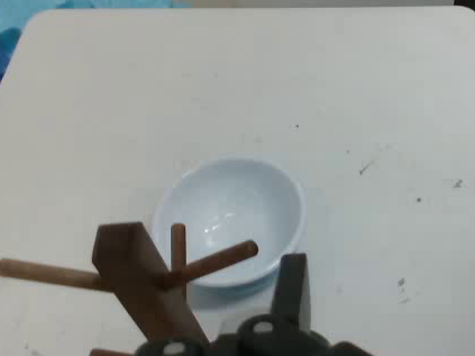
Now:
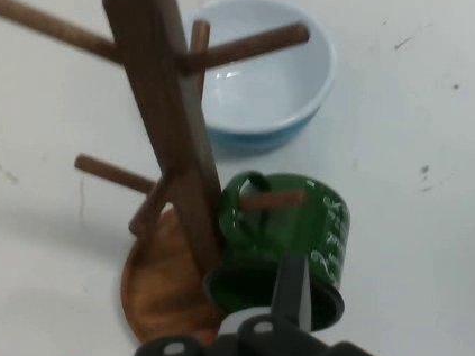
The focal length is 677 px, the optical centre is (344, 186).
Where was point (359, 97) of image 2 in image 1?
[334, 224]
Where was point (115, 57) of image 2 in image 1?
[106, 288]
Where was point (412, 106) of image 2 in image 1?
[382, 224]
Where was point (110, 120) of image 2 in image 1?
hidden
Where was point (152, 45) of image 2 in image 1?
[135, 279]
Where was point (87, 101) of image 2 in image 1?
hidden
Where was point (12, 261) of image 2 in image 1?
out of view
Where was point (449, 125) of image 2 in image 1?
[417, 236]
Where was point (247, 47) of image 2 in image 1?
[211, 264]
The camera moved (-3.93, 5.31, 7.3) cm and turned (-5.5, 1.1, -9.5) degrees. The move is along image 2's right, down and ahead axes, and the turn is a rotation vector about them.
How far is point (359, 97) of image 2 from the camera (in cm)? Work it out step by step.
Match in image 1: (334, 224)
Lens distortion: small
Corrected for the turn = (334, 224) rotated by (5.5, -1.1, 9.5) degrees = (320, 156)
Disparity in y = 156 − 97 = 59 px
Pixels from centre = 156 − 186 = -30 px
Depth = (focal length × move down − pixels from centre × move ahead) / disparity = (677 × 5.31 − (-30) × 7.3) / 59 = (3594.87 − (-219)) / 59 = 3813.87 / 59 = 64.6 cm
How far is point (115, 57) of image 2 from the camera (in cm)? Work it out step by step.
Match in image 1: (106, 288)
Lens distortion: small
Corrected for the turn = (106, 288) rotated by (5.5, -1.1, 9.5) degrees = (85, 181)
Disparity in y = 181 − 57 = 124 px
Pixels from centre = 181 − 186 = -5 px
Depth = (focal length × move down − pixels from centre × move ahead) / disparity = (677 × 5.31 − (-5) × 7.3) / 124 = (3594.87 − (-36.5)) / 124 = 3631.37 / 124 = 29.3 cm
